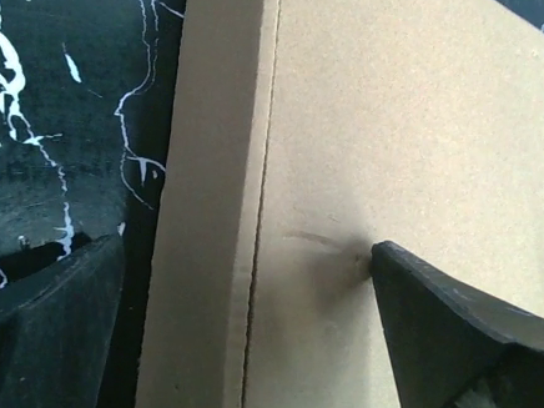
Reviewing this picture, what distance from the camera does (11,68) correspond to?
0.498 ft

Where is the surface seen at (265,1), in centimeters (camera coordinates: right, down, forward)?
(-0.2, -5.6, 13.4)

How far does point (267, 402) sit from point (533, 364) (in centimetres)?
7.1

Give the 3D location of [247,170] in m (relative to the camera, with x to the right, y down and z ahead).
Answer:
(-0.006, -0.009, 0.126)

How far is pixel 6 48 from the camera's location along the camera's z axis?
0.497 feet

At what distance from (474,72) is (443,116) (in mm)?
28

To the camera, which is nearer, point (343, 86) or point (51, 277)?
point (51, 277)

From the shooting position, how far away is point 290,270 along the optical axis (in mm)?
131

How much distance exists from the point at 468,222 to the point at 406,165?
3.8 centimetres

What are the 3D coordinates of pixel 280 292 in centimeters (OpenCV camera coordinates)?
(0.2, 2.3, 12.8)

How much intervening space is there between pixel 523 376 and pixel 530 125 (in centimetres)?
16.8

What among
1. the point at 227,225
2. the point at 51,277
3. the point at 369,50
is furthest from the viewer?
the point at 369,50

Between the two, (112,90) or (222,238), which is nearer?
(222,238)

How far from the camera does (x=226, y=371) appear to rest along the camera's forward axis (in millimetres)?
118

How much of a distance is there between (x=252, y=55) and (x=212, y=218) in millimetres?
47

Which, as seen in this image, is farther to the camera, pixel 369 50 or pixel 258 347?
pixel 369 50

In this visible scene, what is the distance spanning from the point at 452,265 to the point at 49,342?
132 mm

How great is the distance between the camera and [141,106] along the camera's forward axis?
176 mm

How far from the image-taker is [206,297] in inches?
5.18

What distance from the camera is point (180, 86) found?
6.97 inches

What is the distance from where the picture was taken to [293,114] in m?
0.136

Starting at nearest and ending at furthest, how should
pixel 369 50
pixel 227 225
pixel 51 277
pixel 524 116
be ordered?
pixel 51 277
pixel 227 225
pixel 369 50
pixel 524 116

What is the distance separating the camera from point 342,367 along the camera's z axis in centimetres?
13.9
